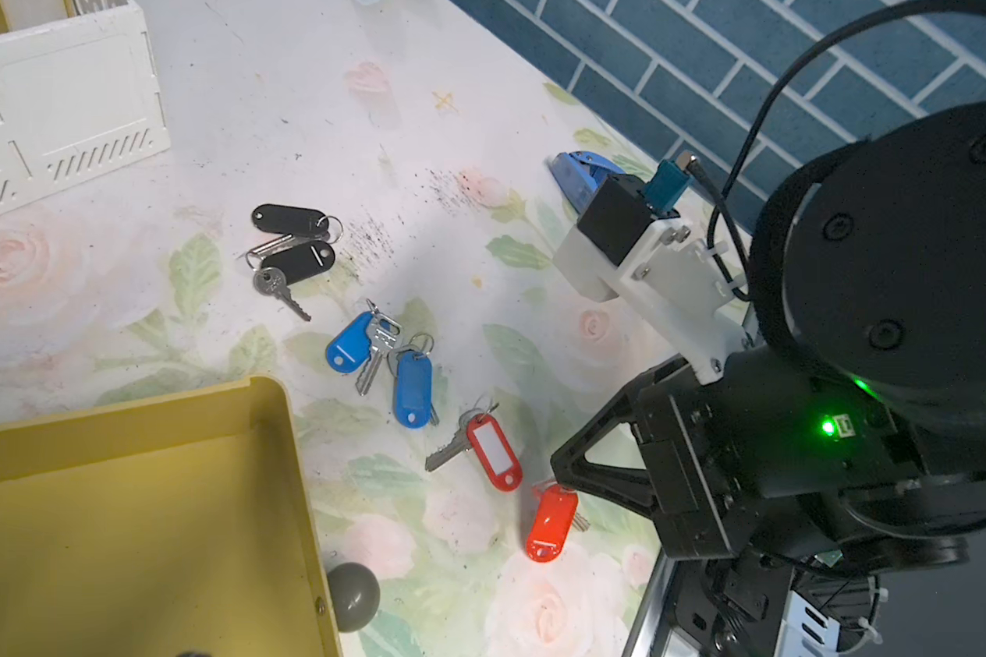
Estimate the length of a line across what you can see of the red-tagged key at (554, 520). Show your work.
Physical span ≈ 4.3 cm
Opposite edges: (541, 563), (564, 488)
Span in pixels = √((564 − 541)² + (563 − 488)²) = 78 px
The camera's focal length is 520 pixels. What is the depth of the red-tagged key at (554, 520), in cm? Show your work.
Depth = focal length × physical span ÷ span in pixels = 520 × 4.3 ÷ 78 = 28.7 cm
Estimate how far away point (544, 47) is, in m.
0.55
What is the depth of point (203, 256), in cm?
32.0
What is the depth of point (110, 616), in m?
0.23
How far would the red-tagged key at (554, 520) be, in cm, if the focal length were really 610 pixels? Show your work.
Depth = focal length × physical span ÷ span in pixels = 610 × 4.3 ÷ 78 = 33.6 cm
